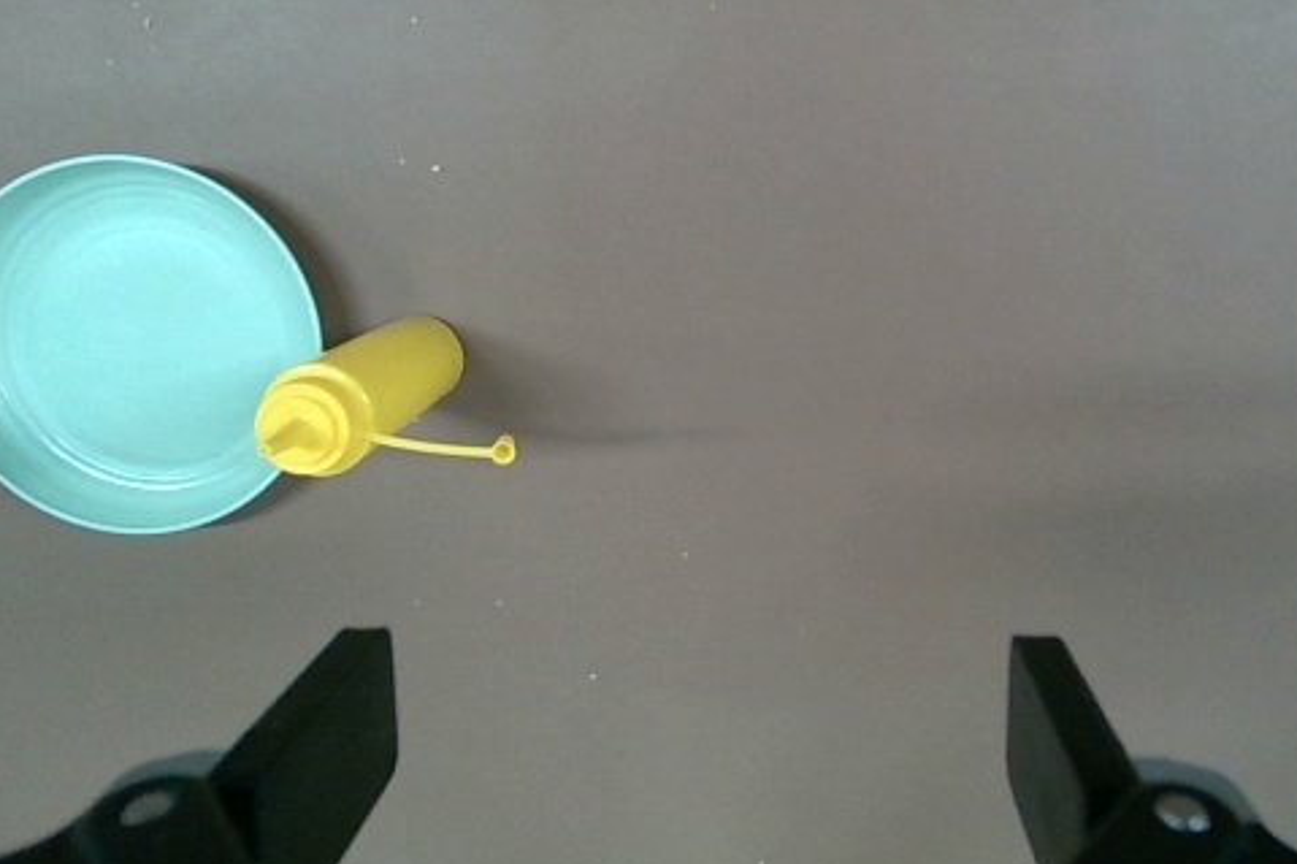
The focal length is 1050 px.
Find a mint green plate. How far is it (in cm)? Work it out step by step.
Pixel: (120, 307)
Opposite edges: (57, 517), (178, 169)
Size in the image = sqrt((178 - 57)**2 + (517 - 169)**2) = 368 px
Real size ~ 19.6 cm
Depth = focal length * real size / size in the image = 1050 * 19.6 / 368 = 55.9 cm
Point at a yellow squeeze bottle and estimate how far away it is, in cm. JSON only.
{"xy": [337, 407], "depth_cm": 41.3}
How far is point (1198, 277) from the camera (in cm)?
56.8
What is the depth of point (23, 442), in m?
0.549
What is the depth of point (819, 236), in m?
0.559
